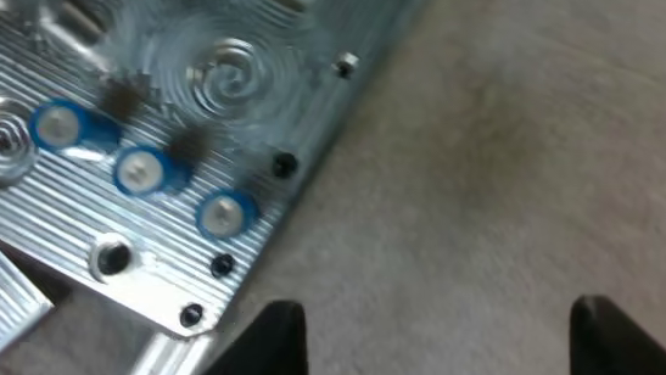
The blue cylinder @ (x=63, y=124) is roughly 15 millimetres across.
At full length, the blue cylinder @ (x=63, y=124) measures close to 35 millimetres.
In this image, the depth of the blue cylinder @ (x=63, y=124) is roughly 261 millimetres.
